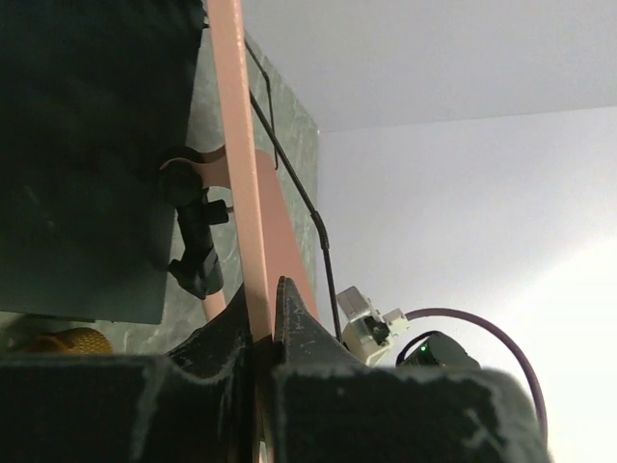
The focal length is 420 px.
Input: I'm trying to tell which is farther from the camera, point (461, 262) or point (345, 64).
(A) point (461, 262)
(B) point (345, 64)
Output: A
Input: What's the additional depth of point (467, 158) compared with point (10, 166)?
(A) 150.5 cm
(B) 71.3 cm
Output: B
Input: Tell me: point (561, 108) or point (363, 321), which is nearer the camera?
(A) point (561, 108)
(B) point (363, 321)
Output: B
Input: What distance is point (292, 126) from the camera at?
(A) 77.3 cm
(B) 138.1 cm
(C) 43.2 cm
Output: A
